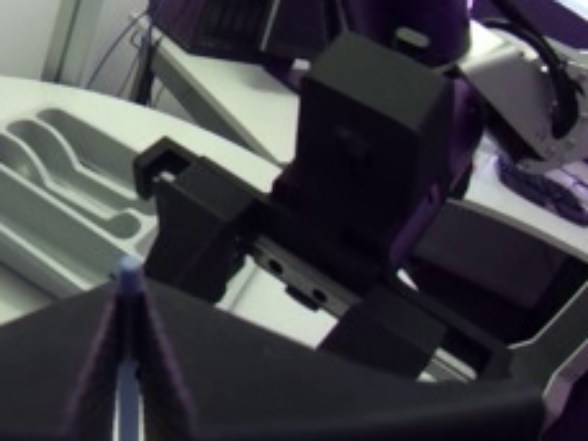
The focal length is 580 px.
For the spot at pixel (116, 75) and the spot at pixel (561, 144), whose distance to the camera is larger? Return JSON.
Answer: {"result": "spot at pixel (116, 75)"}
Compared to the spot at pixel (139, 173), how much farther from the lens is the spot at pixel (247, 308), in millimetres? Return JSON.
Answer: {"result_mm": 436}
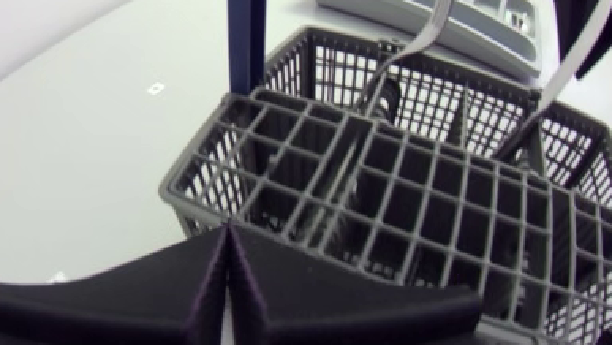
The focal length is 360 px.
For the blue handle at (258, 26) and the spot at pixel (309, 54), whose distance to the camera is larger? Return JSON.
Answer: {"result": "spot at pixel (309, 54)"}
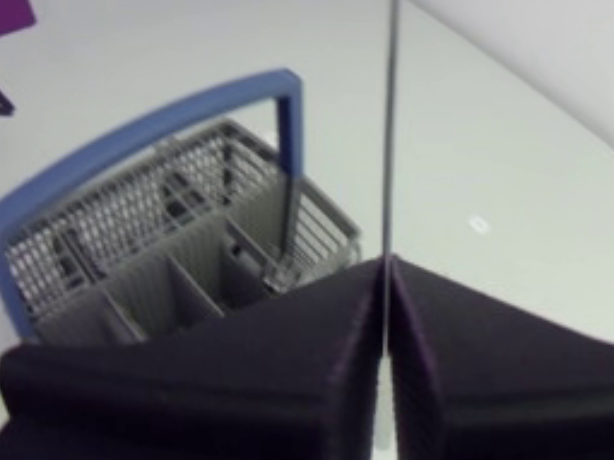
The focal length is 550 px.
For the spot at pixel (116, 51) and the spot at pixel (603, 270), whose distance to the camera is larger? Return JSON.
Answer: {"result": "spot at pixel (116, 51)"}
